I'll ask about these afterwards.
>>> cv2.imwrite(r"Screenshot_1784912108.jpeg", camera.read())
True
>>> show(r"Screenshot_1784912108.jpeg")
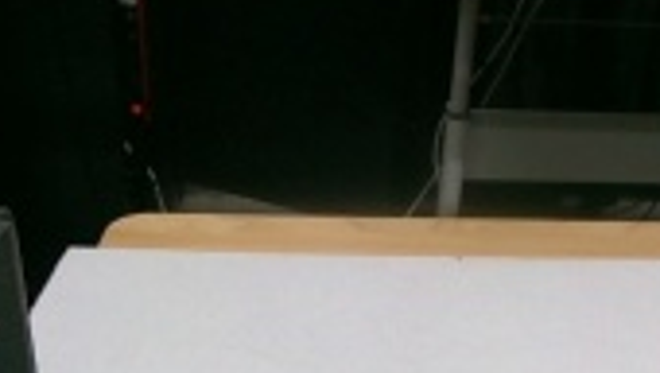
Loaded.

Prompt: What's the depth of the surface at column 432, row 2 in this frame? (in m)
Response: 2.09 metres

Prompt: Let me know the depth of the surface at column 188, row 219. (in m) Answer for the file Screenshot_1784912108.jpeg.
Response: 0.55 metres

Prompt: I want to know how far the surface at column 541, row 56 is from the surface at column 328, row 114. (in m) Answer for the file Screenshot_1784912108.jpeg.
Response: 0.59 metres

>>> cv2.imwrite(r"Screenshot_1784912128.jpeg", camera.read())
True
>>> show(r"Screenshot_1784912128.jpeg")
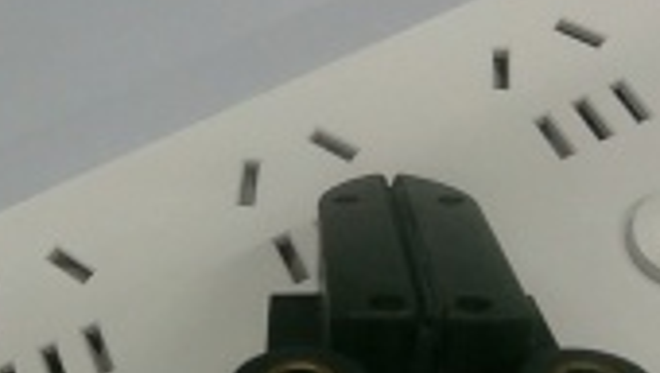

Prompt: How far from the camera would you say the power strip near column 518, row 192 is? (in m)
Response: 0.12 metres

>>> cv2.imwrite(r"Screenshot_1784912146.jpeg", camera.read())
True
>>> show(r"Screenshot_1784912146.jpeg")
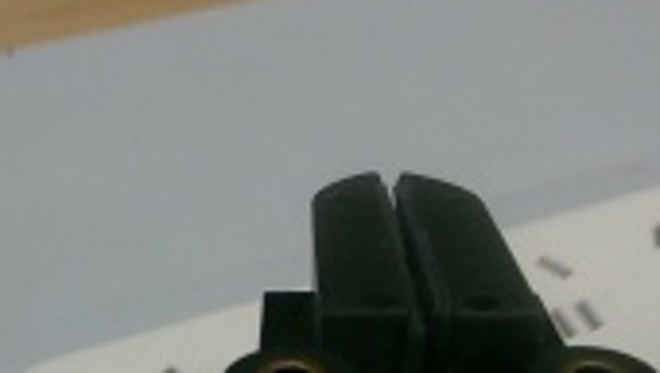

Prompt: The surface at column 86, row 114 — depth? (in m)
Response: 0.28 metres

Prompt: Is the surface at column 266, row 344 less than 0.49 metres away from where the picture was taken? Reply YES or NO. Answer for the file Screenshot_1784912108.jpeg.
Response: YES

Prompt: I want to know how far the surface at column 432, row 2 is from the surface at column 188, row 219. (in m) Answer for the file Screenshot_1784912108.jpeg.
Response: 1.64 metres

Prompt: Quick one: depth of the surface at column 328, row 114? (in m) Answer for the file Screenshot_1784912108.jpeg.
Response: 2.17 metres

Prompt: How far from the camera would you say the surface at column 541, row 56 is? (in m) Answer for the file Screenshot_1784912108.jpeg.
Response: 2.27 metres

